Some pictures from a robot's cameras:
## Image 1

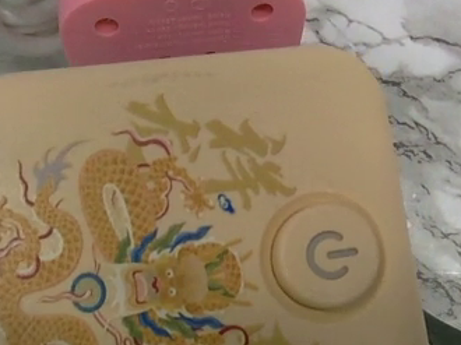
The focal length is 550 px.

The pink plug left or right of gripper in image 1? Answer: left
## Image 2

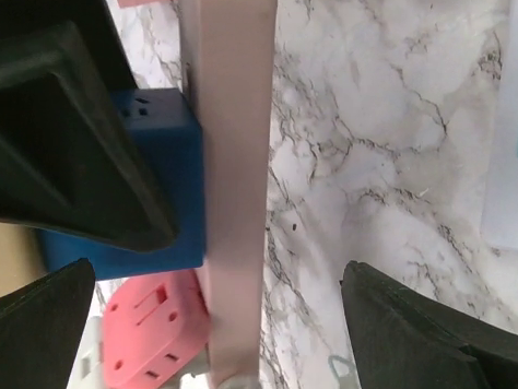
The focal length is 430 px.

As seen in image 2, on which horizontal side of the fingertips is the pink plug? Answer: left
